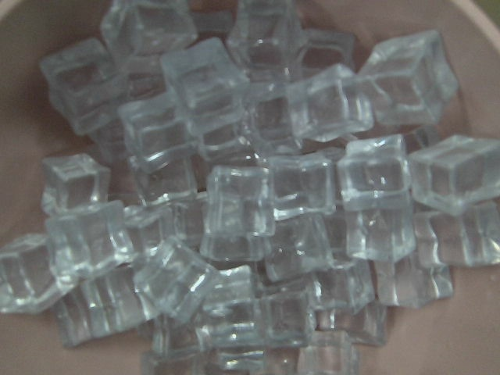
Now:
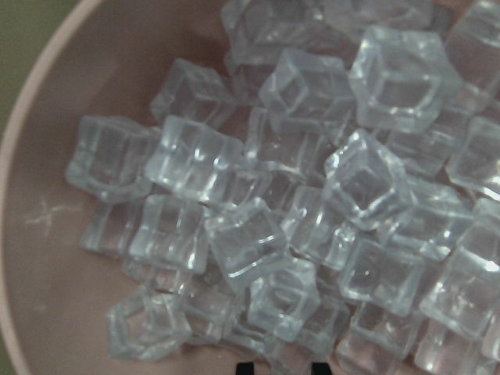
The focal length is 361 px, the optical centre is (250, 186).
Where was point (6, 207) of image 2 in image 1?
out of view
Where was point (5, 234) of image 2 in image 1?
out of view
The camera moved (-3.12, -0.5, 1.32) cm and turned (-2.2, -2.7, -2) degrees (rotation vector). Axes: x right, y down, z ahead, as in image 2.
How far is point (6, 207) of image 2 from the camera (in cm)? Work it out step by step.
In image 1: out of view, so can't triangulate
Depth ≈ 9.7 cm
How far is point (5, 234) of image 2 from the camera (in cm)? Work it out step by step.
In image 1: out of view, so can't triangulate
Depth ≈ 9.8 cm
